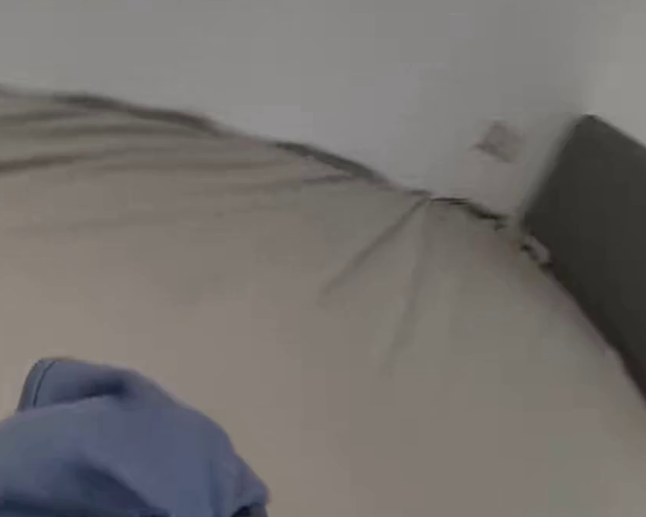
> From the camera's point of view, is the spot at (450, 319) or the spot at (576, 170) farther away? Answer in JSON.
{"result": "spot at (576, 170)"}
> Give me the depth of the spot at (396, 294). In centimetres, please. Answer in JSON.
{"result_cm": 77.2}
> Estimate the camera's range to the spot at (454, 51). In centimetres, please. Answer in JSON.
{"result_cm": 116.6}
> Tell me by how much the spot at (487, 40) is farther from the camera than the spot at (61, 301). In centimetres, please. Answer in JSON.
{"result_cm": 73.5}
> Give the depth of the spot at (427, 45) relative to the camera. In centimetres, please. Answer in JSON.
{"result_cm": 114.0}
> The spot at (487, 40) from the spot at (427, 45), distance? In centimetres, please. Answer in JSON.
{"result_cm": 20.3}
